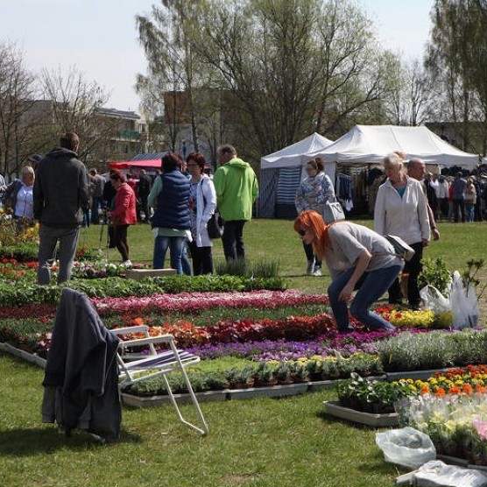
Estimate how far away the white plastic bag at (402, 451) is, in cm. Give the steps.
Edges: (377, 447), (435, 447)
Real size ~ 32.5 cm
Size in the image = 435 - 377 = 58 px
Focal length ~ 1020 px
Distance from the camera = focal length * real size / size in the image = 1020 * 32.5 / 58 = 571.6 cm
